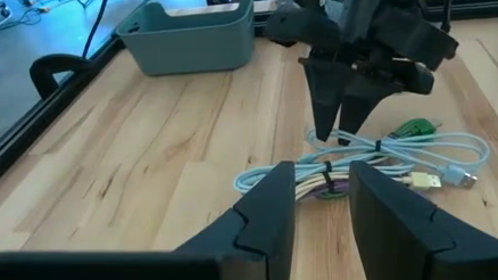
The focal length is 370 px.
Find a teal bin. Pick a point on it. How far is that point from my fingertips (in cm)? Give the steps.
Where the fingertips would meet: pixel (324, 180), depth ≈ 11.0 cm
Teal bin: pixel (192, 43), depth ≈ 56.4 cm
Forward = object depth - fingertip depth = 56.4 - 11.0 = 45.4 cm
Right of the fingertips ≈ -15.9 cm
Down from the fingertips ≈ -13.0 cm
Distance = √(forward² + right² + down²) = √(45.4² + (-15.9)² + (-13.0)²) = 49.8 cm
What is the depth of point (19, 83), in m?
2.76
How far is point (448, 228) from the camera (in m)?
0.07
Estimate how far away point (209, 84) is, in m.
0.56
